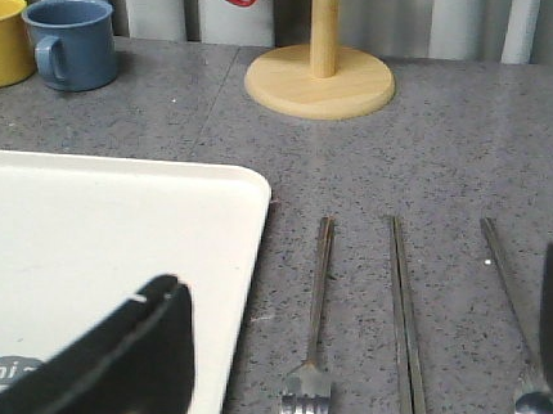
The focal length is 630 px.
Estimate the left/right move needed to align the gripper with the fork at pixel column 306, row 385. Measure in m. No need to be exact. The off-center distance of the fork at pixel column 306, row 385 from the gripper centerline is 0.03 metres left.
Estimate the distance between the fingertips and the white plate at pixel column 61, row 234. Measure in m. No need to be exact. Right now, the white plate at pixel column 61, row 234 is 0.36 metres from the gripper tips.
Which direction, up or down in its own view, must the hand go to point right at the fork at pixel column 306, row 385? In the gripper's camera frame, the direction toward the fork at pixel column 306, row 385 is down.
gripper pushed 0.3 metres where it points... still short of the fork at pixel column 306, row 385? No.
